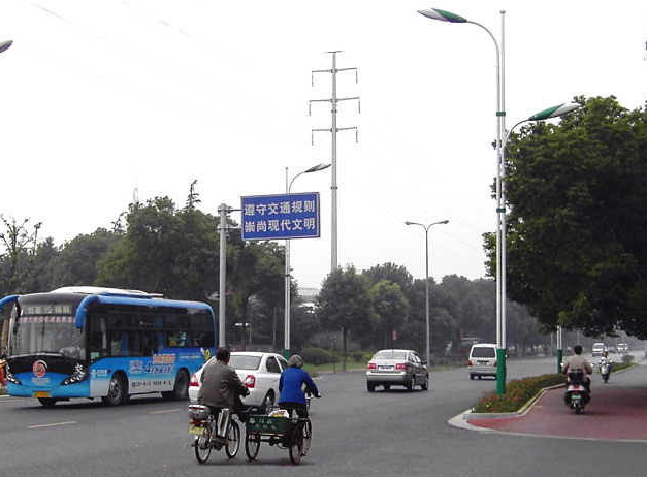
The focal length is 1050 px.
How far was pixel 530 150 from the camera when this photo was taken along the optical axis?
99.4 ft

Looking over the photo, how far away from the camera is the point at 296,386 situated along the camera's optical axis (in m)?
15.9

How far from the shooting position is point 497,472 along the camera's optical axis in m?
14.8

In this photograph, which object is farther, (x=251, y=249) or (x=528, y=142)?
(x=251, y=249)

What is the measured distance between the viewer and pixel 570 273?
99.3ft

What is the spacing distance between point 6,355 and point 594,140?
1734cm

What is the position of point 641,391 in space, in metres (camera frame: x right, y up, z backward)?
(11.67, -5.64, -38.94)

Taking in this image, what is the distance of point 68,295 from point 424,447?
13.3 meters

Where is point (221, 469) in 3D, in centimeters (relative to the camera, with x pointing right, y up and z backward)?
(-143, -323, -1458)

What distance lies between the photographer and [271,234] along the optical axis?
125 feet

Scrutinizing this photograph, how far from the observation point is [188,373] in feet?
110

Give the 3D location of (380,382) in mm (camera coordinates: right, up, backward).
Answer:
(2099, -5335, -38892)

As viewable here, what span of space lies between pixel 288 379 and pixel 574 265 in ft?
50.5

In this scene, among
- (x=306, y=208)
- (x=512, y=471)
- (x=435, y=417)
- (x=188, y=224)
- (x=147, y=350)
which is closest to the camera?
(x=512, y=471)

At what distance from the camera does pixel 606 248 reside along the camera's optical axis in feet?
97.0

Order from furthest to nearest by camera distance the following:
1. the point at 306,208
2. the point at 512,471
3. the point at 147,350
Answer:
1. the point at 306,208
2. the point at 147,350
3. the point at 512,471

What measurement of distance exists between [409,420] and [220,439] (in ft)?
33.3

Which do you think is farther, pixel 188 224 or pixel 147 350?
pixel 188 224

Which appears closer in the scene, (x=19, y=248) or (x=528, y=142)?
(x=528, y=142)

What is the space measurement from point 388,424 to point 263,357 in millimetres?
4815

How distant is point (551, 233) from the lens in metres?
29.7

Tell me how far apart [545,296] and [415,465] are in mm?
17087

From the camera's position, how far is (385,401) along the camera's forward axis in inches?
1294
